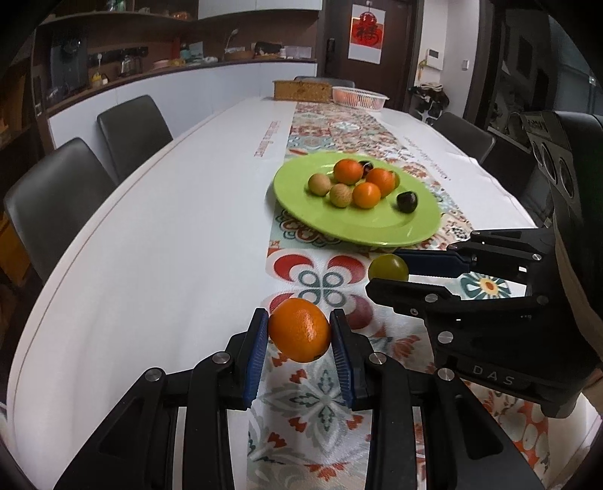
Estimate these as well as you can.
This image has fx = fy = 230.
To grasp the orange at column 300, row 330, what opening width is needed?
2.9 centimeters.

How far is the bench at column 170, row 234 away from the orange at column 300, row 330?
20.7 centimeters.

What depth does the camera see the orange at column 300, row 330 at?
10.3 centimeters.

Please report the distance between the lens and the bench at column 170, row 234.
23.6 centimeters.

